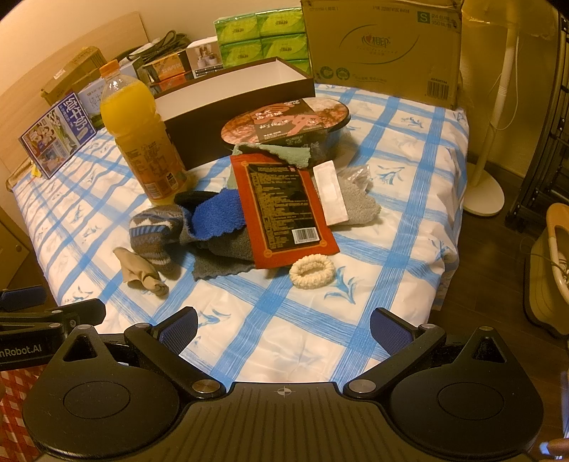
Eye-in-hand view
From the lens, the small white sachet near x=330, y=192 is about 35 centimetres away.
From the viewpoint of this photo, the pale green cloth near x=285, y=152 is 36 centimetres away.
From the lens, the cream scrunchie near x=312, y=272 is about 32 centimetres away.
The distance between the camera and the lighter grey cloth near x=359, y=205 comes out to 34 centimetres.
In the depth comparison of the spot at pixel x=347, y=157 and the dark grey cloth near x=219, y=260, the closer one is the dark grey cloth near x=219, y=260.
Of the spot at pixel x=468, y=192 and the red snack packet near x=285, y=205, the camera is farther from the spot at pixel x=468, y=192.
